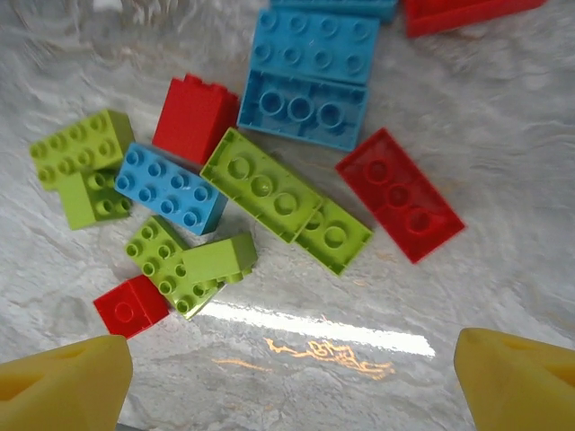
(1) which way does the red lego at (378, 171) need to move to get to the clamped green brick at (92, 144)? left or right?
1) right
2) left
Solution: 2
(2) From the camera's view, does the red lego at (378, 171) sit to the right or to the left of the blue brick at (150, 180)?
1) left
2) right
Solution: 2
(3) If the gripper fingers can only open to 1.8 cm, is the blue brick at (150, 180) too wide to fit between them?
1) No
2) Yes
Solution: 2
